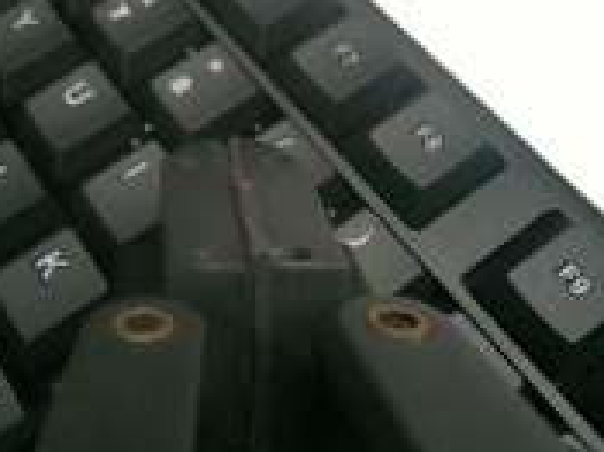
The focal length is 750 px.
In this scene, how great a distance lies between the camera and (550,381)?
111 millimetres

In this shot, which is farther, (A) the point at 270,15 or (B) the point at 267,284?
(A) the point at 270,15

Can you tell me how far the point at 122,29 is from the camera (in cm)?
12.4

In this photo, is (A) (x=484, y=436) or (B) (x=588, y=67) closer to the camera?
(A) (x=484, y=436)

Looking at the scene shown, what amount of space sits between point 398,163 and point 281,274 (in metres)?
0.048

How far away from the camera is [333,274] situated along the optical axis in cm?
7.6

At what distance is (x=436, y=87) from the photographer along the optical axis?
0.126 m

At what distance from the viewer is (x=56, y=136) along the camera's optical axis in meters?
0.115

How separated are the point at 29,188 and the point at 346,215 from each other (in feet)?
0.160

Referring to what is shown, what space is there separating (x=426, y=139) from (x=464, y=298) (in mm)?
25

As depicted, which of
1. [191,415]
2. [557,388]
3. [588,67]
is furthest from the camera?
[588,67]

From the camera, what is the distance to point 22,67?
4.72 inches

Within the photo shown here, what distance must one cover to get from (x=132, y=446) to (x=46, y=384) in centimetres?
5.4

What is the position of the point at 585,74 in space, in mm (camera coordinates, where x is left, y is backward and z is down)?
(-54, -157, -30)

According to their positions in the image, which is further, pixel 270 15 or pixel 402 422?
pixel 270 15

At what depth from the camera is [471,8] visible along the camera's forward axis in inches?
6.33

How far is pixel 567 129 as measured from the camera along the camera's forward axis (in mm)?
151

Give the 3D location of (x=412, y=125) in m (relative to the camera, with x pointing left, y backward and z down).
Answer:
(-0.016, -0.121, -0.016)

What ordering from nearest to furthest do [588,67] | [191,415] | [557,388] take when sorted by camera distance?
[191,415] → [557,388] → [588,67]

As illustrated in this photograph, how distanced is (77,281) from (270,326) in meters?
0.042

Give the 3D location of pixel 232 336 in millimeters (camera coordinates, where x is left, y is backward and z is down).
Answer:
(7, -77, 11)

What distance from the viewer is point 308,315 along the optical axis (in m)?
0.076

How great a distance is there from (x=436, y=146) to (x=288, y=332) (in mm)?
53
